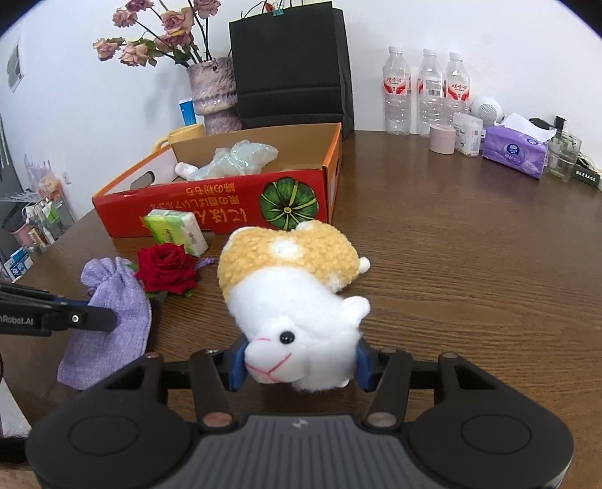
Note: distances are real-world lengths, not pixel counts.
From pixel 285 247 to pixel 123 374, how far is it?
106 mm

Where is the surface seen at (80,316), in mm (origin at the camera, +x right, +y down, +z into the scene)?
(-157, 32, 153)

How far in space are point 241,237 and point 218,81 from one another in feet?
2.073

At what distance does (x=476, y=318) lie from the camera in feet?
0.612

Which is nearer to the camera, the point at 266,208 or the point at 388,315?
the point at 388,315

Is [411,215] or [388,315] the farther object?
[411,215]

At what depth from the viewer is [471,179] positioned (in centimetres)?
37.4

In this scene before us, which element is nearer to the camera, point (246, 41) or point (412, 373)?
point (412, 373)

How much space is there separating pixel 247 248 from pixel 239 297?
29 millimetres

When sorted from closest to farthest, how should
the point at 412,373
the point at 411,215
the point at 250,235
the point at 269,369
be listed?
1. the point at 412,373
2. the point at 269,369
3. the point at 250,235
4. the point at 411,215

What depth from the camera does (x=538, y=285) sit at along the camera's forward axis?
0.648ft

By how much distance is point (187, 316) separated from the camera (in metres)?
0.222

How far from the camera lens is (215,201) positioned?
280 millimetres

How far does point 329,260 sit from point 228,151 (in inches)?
14.18

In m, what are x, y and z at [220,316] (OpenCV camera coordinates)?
(-0.065, 0.036, 0.220)

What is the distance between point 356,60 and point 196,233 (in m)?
0.590

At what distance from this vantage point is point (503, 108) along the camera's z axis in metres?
0.461

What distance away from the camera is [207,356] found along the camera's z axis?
0.292ft

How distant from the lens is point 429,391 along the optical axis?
14.9cm

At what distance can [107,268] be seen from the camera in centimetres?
20.3

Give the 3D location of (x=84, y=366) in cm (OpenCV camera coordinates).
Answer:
(-17.3, 7.6, 16.5)

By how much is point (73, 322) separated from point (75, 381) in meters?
0.058

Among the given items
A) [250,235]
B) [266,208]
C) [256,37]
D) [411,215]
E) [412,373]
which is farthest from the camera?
[256,37]
